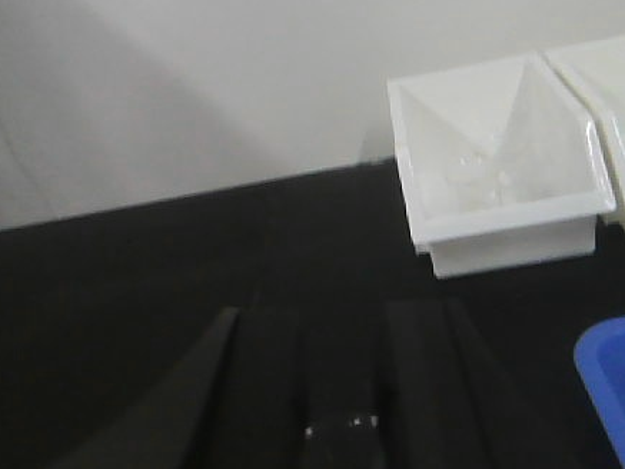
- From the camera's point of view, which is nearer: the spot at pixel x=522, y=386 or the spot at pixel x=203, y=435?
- the spot at pixel x=203, y=435
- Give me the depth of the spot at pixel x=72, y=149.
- 834 millimetres
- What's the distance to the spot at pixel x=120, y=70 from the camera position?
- 781 millimetres
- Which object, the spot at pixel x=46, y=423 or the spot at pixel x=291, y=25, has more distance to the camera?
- the spot at pixel x=291, y=25
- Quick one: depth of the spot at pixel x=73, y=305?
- 698 millimetres
